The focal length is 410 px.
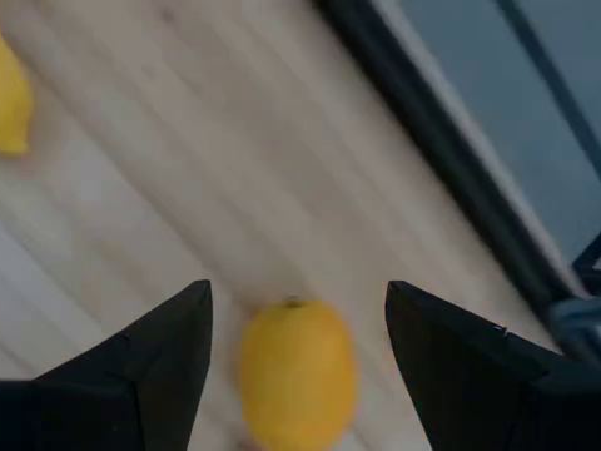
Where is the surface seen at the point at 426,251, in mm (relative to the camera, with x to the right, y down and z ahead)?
(73, 15, 244)

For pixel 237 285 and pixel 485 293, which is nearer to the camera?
pixel 237 285

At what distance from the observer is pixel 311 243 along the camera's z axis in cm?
22.1

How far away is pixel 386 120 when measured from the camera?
0.233 metres

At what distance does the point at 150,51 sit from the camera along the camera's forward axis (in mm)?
192

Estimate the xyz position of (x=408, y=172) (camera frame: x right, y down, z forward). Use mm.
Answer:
(61, -30, 239)

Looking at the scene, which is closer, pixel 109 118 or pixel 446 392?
pixel 446 392

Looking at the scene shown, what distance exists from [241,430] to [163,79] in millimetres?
184

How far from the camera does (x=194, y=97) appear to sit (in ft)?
0.653

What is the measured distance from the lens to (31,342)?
178mm

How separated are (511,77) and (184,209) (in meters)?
1.367

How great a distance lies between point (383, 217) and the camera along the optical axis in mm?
235

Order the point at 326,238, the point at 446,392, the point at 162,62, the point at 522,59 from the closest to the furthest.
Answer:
the point at 446,392, the point at 162,62, the point at 326,238, the point at 522,59

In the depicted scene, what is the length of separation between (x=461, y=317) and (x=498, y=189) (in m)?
0.178

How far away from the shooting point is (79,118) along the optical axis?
182 mm

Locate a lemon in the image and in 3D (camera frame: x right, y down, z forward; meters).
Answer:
[297,373], at (-0.002, 0.063, 0.172)

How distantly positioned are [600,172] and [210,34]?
1623 millimetres

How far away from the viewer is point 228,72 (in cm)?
20.4
